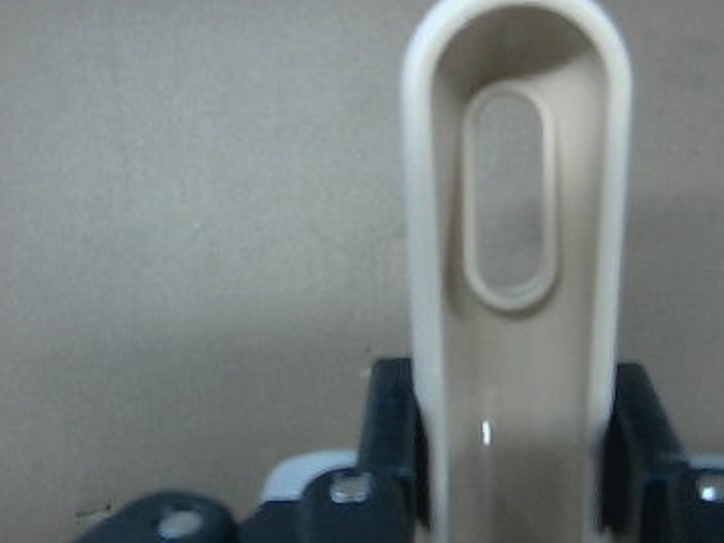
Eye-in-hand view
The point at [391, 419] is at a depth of 13 cm.
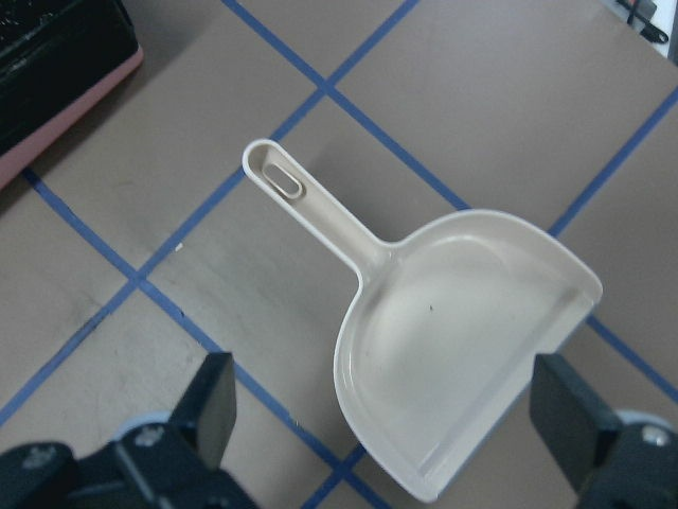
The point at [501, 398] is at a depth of 40 cm.
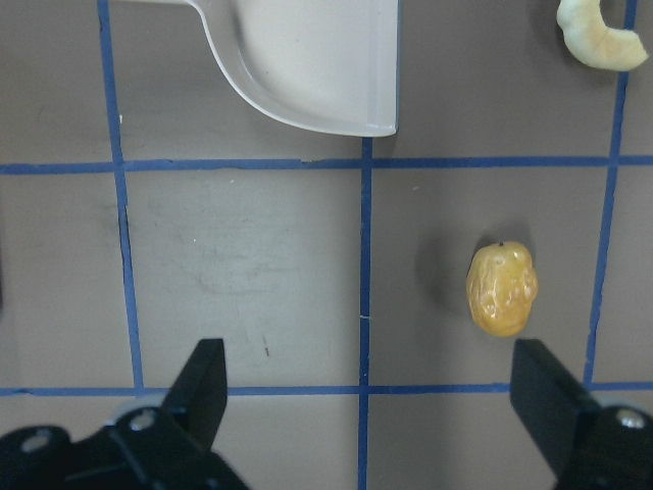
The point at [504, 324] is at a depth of 44 cm.
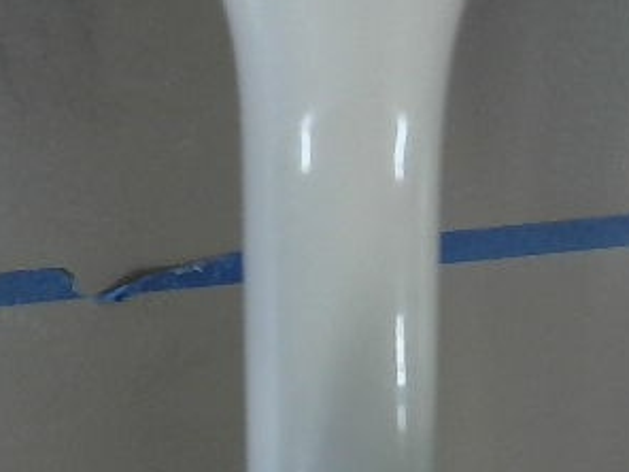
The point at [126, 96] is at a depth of 22 cm.
